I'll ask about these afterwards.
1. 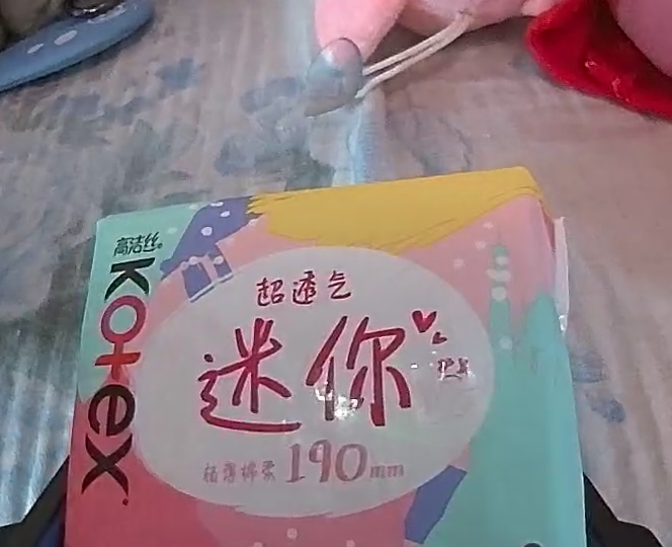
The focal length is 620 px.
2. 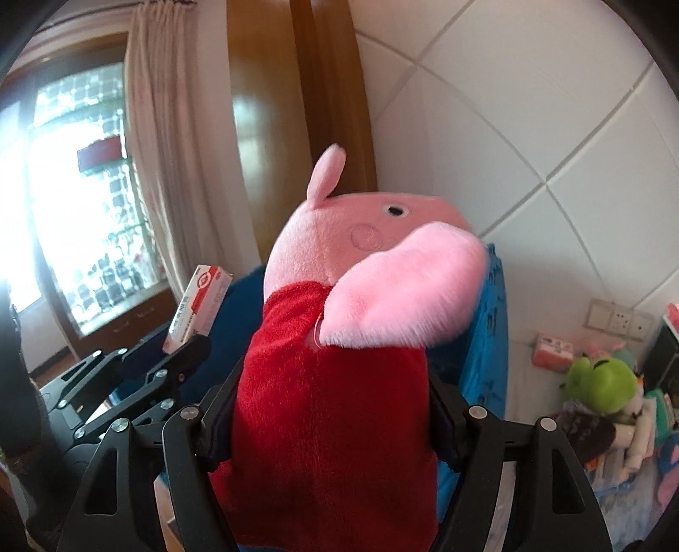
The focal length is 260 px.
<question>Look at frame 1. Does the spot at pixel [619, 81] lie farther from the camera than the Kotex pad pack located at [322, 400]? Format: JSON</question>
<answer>{"answer": true}</answer>
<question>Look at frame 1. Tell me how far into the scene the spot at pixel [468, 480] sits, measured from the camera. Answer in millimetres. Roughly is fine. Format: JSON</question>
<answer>{"answer_mm": 81}</answer>
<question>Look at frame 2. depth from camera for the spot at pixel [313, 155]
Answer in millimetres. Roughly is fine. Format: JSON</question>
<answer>{"answer_mm": 590}</answer>
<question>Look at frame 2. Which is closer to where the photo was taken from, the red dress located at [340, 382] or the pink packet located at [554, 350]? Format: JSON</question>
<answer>{"answer": "red dress"}</answer>
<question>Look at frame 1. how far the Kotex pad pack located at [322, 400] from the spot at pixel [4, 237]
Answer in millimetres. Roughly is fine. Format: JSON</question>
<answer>{"answer_mm": 145}</answer>
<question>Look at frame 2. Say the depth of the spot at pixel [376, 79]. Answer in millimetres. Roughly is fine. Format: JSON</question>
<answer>{"answer_mm": 520}</answer>
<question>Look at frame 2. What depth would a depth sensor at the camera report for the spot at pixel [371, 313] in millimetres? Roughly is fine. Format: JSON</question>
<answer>{"answer_mm": 77}</answer>
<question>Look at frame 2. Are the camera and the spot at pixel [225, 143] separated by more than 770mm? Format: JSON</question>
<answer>{"answer": true}</answer>
